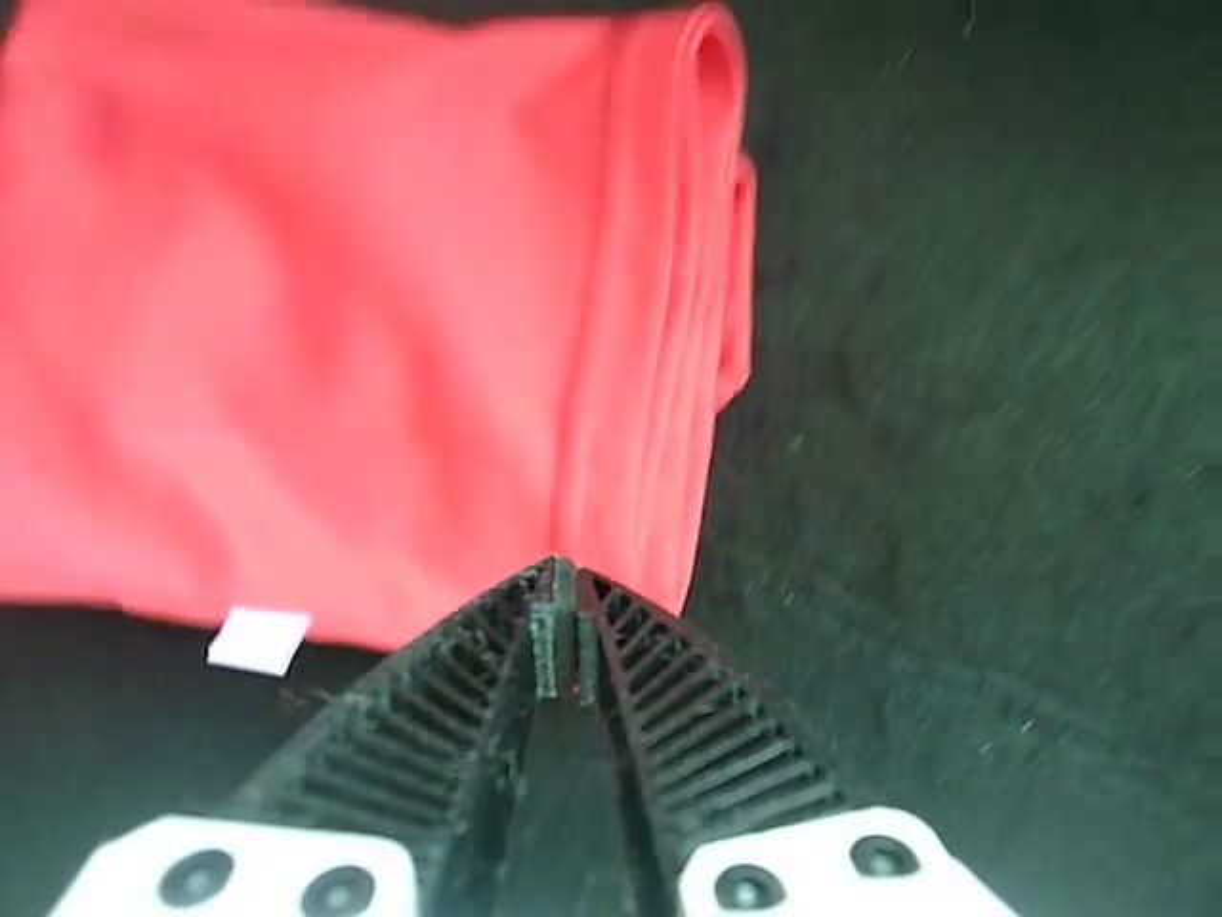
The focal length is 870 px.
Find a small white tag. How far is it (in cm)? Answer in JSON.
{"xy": [258, 637], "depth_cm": 21.3}
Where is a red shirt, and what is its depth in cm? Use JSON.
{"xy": [323, 308], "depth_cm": 21.5}
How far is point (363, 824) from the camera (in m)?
0.081
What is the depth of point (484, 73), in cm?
21.9
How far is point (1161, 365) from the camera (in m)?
0.205
